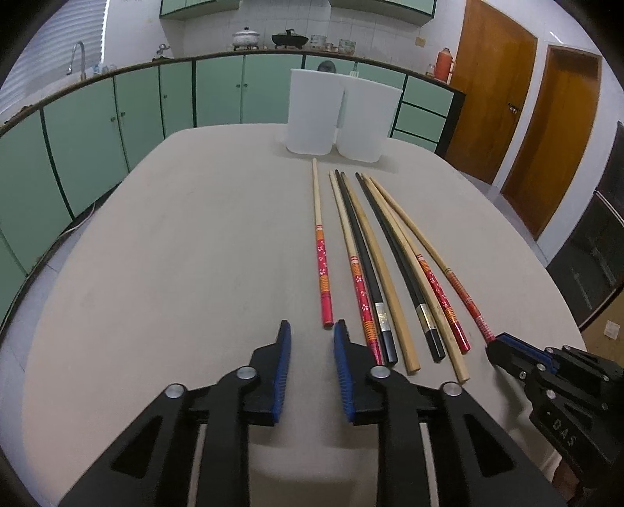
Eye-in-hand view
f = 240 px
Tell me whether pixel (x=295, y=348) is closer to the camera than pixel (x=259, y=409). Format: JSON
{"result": false}
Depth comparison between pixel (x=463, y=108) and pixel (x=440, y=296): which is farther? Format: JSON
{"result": "pixel (x=463, y=108)"}
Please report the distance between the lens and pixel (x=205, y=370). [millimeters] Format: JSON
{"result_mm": 108}
